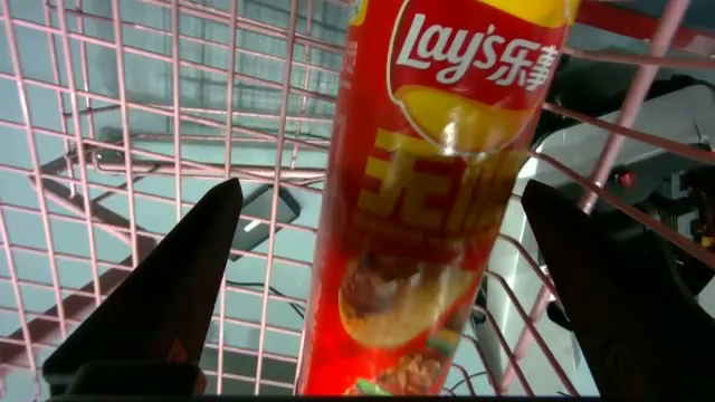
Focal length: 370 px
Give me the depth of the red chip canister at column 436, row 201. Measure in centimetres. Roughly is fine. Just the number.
10
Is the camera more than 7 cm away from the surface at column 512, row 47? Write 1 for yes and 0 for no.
1
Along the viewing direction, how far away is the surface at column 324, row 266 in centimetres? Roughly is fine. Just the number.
13
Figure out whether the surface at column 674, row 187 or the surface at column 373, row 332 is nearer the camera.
surface at column 373, row 332
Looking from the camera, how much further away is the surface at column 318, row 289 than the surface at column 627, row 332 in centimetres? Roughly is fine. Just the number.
6
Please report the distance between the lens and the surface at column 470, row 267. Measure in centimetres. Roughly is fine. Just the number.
12
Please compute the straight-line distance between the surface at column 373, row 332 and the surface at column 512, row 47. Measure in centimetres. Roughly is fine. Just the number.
10
